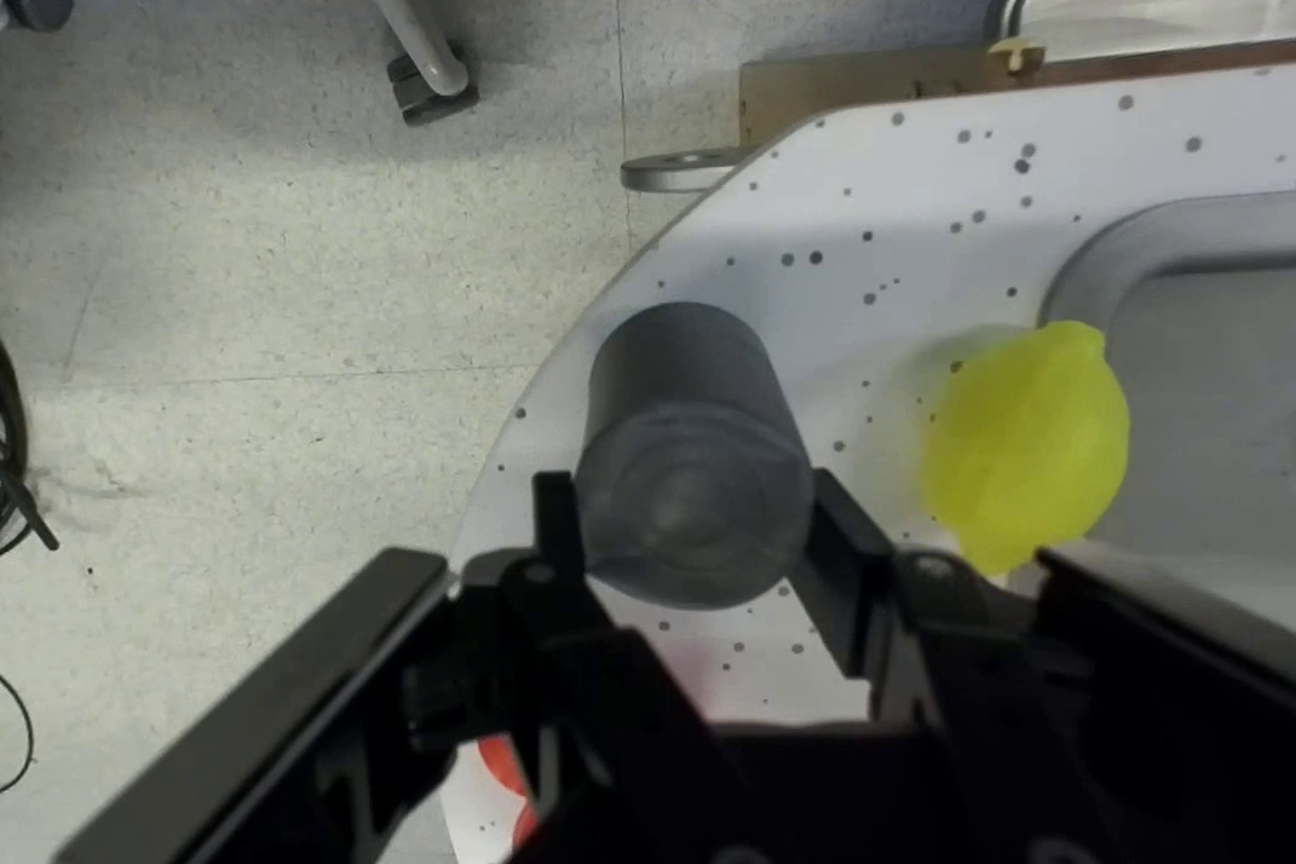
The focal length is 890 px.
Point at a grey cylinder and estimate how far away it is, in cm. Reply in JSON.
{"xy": [696, 468], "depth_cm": 14.9}
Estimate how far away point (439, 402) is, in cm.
85.1
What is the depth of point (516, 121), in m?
0.743
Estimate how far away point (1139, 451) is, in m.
0.281
